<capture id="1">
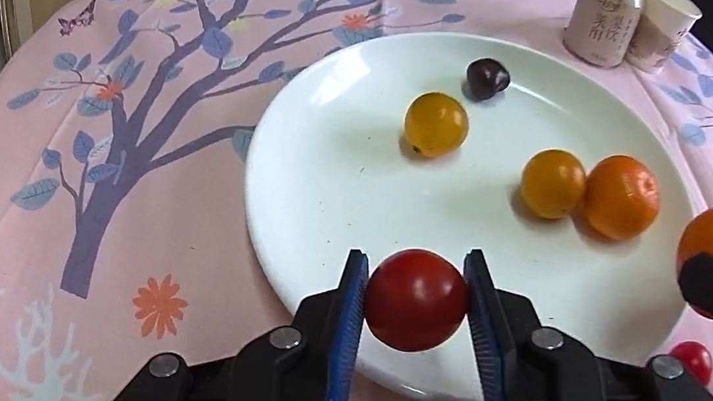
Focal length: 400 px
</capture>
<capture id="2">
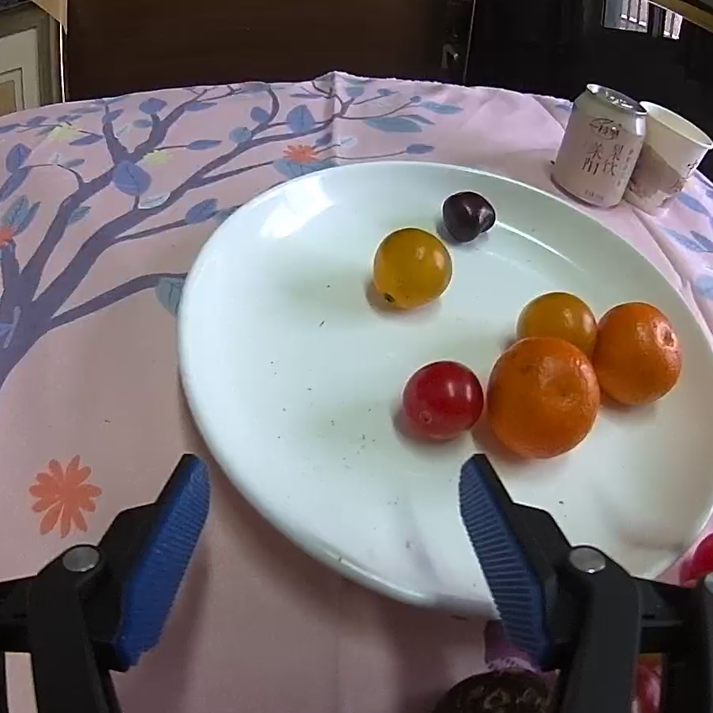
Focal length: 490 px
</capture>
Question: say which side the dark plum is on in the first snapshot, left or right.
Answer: right

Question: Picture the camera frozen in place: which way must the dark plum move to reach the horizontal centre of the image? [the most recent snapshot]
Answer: left

